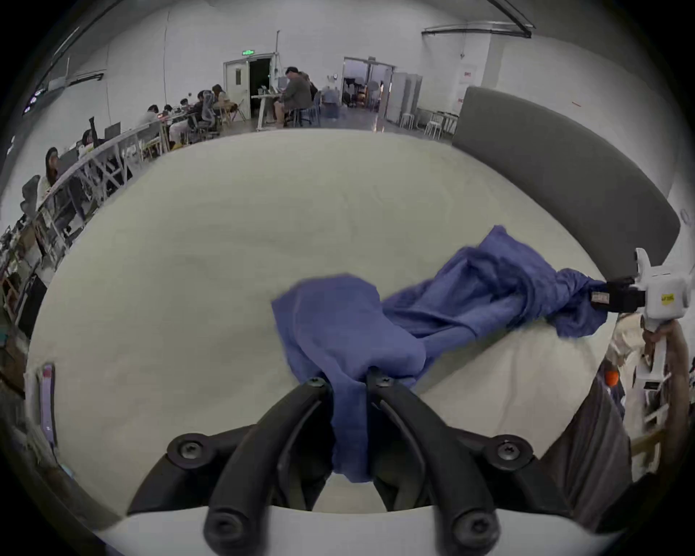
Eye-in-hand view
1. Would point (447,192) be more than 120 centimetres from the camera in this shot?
no
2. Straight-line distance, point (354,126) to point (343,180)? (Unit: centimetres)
They're about 492 centimetres apart.
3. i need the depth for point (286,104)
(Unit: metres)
Approximately 2.68 metres.
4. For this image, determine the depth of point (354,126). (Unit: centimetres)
Somewhere near 405 centimetres.
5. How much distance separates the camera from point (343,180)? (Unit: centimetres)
47 centimetres.
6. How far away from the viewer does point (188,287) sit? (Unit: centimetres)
The depth is 23 centimetres.
